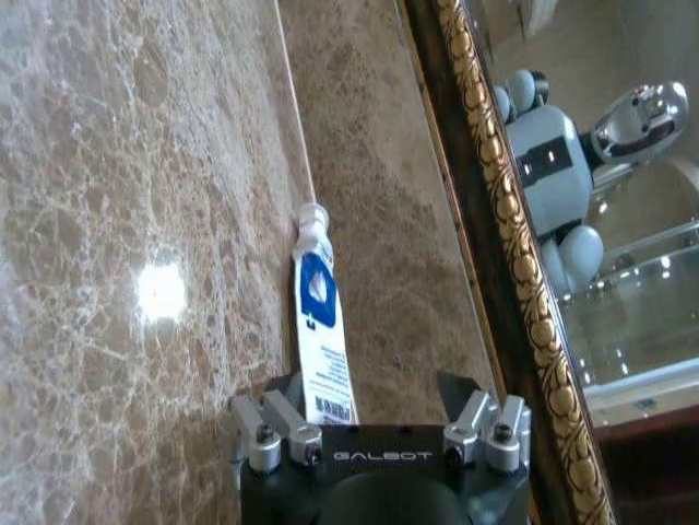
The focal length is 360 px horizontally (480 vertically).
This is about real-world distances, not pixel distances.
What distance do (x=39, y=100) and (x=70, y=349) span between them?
0.07 m

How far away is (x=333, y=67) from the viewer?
368mm

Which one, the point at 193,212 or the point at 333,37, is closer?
the point at 193,212

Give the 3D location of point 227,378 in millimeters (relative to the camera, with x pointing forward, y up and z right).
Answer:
(186, -42, -67)

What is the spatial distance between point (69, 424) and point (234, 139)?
0.17 metres

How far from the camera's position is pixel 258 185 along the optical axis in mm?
265

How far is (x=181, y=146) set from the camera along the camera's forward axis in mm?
197

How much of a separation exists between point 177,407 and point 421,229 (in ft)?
0.76

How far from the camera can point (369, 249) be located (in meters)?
0.34

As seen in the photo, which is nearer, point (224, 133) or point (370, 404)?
point (224, 133)

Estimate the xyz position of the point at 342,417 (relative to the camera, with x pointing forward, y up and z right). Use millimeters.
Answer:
(246, -76, -8)

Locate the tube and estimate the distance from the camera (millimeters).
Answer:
(324,335), 261 millimeters

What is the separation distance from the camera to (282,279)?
266 millimetres

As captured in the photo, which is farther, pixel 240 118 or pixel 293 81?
pixel 293 81

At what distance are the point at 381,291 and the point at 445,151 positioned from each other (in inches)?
4.43

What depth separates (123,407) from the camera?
0.13m

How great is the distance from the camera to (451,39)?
12.40 inches

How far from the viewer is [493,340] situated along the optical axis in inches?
11.66
